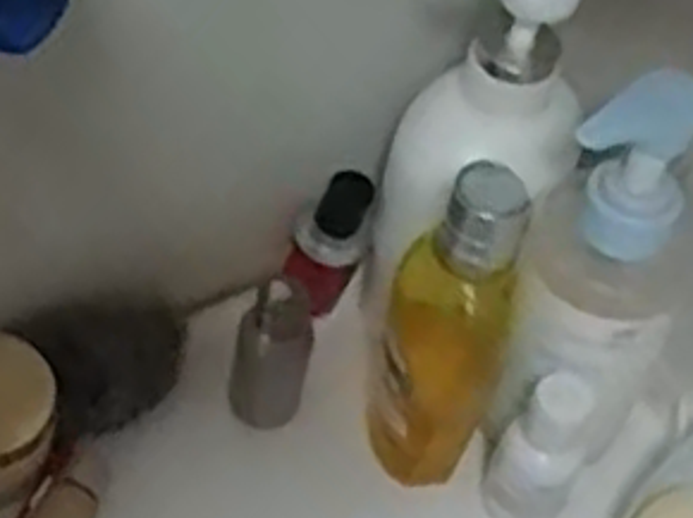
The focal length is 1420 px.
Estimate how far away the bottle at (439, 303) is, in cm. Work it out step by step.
Edge pixels: (486, 160), (408, 486)
True size ≈ 13.2 cm
Apparent size = sqrt((486 - 408)^2 + (486 - 160)^2) = 335 px
Depth = focal length * true size / apparent size = 1420 * 13.2 / 335 = 56.0 cm
